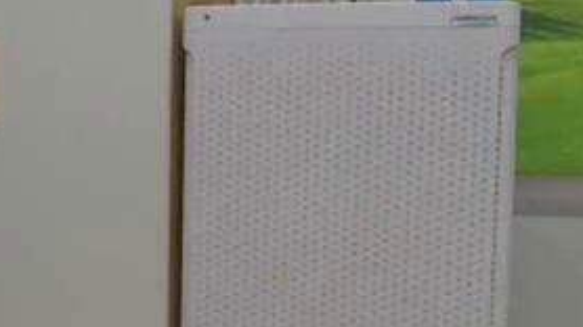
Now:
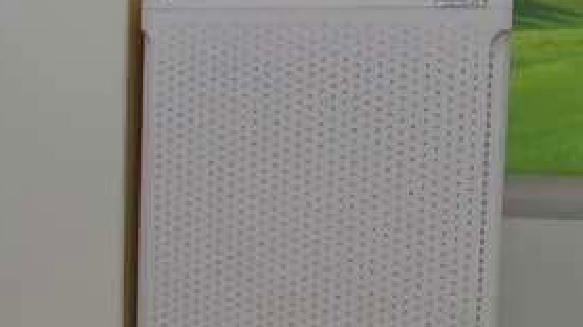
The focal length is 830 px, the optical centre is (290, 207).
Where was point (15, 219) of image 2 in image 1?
[70, 220]
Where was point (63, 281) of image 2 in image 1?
[114, 276]
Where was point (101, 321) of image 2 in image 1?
[149, 312]
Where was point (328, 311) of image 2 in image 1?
[355, 301]
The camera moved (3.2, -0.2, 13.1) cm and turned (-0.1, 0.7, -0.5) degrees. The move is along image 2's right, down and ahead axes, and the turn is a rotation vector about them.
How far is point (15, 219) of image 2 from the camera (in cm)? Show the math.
In image 1: (70, 220)
Lens distortion: small
Without the rotation = (70, 220) rotated by (0.1, -0.7, 0.5) degrees = (59, 217)
Parallax in x = 59 − 15 = 44 px
Pixels from centre = 59 − 290 = -231 px
Depth = (focal length × move right − pixels from centre × move ahead) ÷ parallax = (830 × 3.2 − (-231) × 13.1) ÷ 44 = (2656 − (-3026.1)) ÷ 44 = 5682.1 ÷ 44 = 129.1 cm
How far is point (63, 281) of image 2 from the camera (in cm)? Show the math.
In image 1: (114, 276)
Lens distortion: small
Without the rotation = (114, 276) rotated by (0.1, -0.7, 0.5) degrees = (103, 273)
Parallax in x = 103 − 63 = 40 px
Pixels from centre = 103 − 290 = -187 px
Depth = (focal length × move right − pixels from centre × move ahead) ÷ parallax = (830 × 3.2 − (-187) × 13.1) ÷ 40 = (2656 − (-2449.7)) ÷ 40 = 5105.7 ÷ 40 = 127.6 cm
